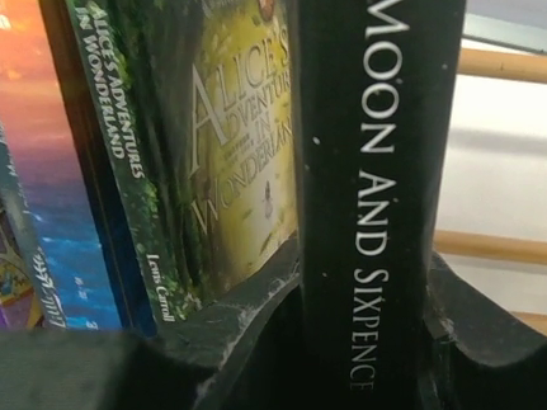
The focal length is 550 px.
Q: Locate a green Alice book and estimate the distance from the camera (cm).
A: (215, 125), 20.9 centimetres
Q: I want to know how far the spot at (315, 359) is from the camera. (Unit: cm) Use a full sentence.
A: The spot at (315, 359) is at a depth of 8.8 centimetres.
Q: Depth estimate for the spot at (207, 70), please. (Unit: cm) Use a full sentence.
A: The camera sees the spot at (207, 70) at a depth of 20.1 centimetres.
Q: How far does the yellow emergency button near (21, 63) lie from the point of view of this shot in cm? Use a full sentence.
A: I can't tell, because I don't see any yellow emergency button.
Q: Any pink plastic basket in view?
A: No.
